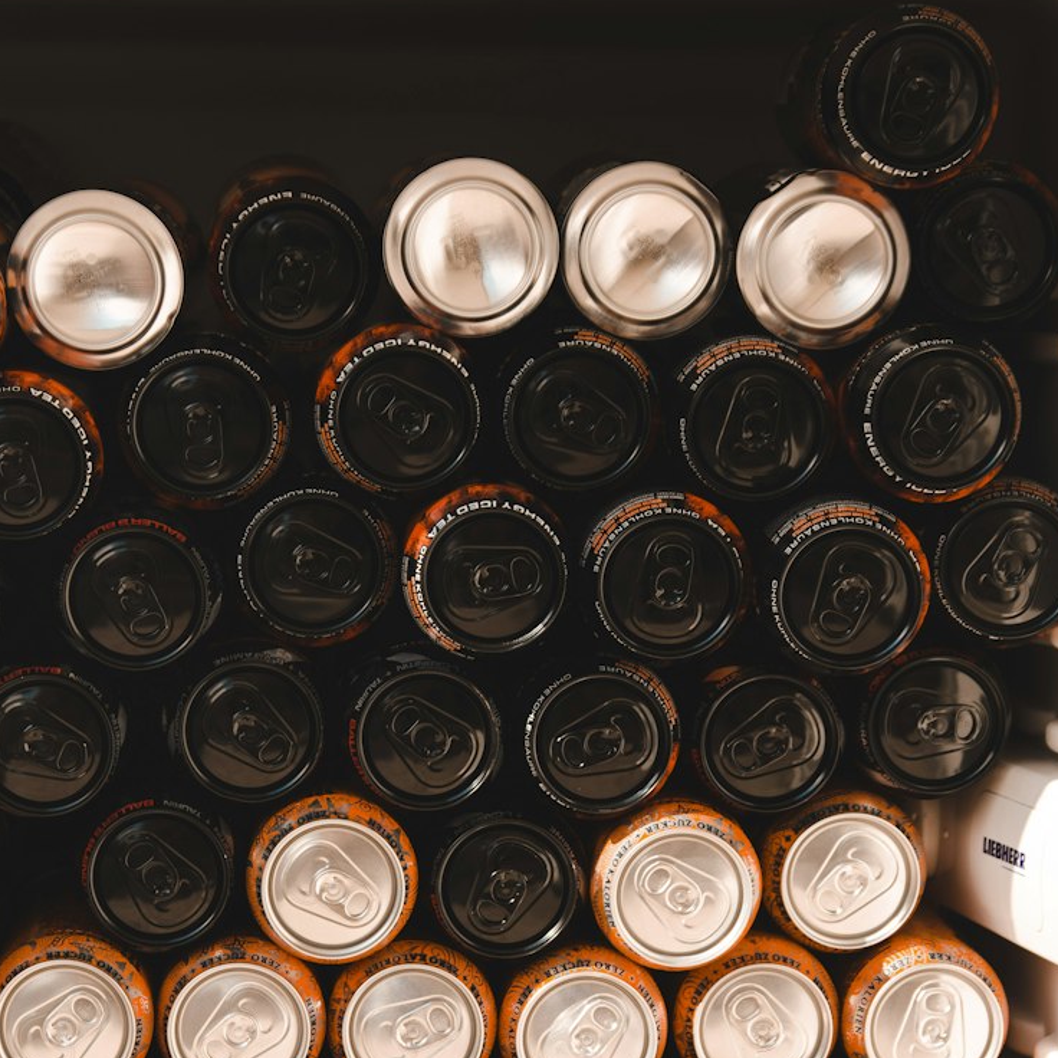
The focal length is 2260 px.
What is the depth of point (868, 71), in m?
0.820
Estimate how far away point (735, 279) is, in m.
0.846
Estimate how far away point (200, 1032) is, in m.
0.845
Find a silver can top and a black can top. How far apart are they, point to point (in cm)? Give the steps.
Silver can top: pixel (821, 259), depth: about 81.4 cm
Black can top: pixel (16, 454), depth: about 81.1 cm
Offset in the image plane: about 29.8 cm
Depth offset = 81.4 - 81.1 = 0.3 cm
Total distance = sqrt(offset in the image plane^2 + depth offset^2) = sqrt(29.8^2 + 0.3^2) = 29.8 cm
